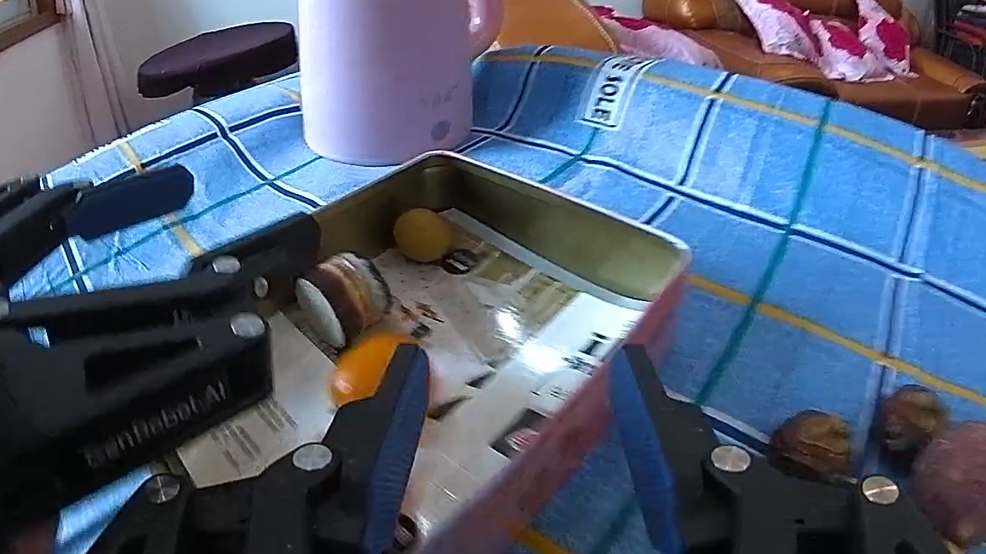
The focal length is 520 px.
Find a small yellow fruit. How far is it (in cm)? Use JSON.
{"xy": [422, 232], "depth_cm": 25.7}
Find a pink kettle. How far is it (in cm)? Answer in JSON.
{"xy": [393, 14], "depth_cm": 31.6}
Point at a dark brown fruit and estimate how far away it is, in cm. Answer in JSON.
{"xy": [810, 444], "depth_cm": 15.0}
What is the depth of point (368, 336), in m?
0.221
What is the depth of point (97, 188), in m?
0.134
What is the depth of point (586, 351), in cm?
21.3
